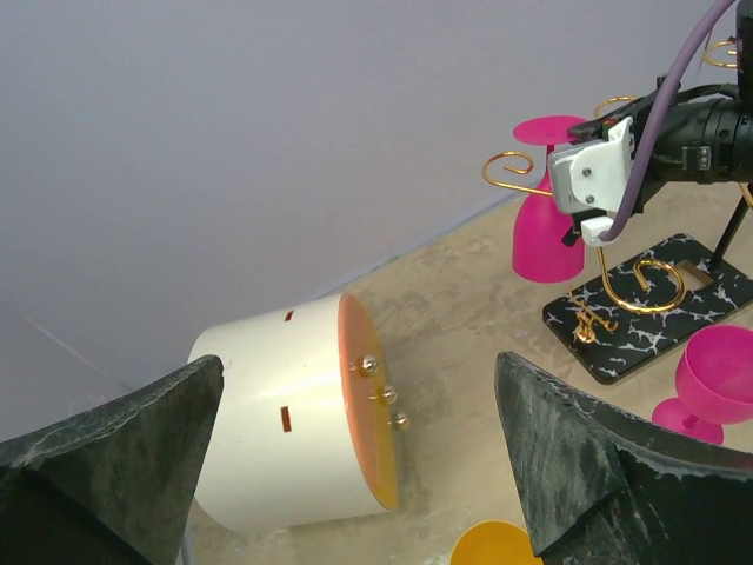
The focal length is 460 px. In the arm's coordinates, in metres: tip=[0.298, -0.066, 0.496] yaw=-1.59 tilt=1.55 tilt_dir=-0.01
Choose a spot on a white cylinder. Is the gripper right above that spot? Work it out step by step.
White cylinder: pixel (301, 450)
Going straight down, the gripper lands: below the picture
Gap right in the picture ≈ -0.123 m
Gap up in the picture ≈ 0.079 m
Picture right, in the arm's axes = (cos(yaw), sin(yaw)) = (cos(-1.59), sin(-1.59)) = (-0.019, -1.000)
Picture up, in the arm's axes = (-sin(yaw), cos(yaw)) = (1.000, -0.019)
Move = gap right · picture right + gap up · picture up = -0.123 · (-0.019, -1.000) + 0.079 · (1.000, -0.019) = (0.081, 0.121) m
Goal = tip + move = (0.298, -0.066) + (0.081, 0.121) = (0.379, 0.055) m
Length of the move = √(0.081² + 0.121²) = 0.146 m
Lined up (within 0.02 m)? 0.146 ≥ 0.02, so no
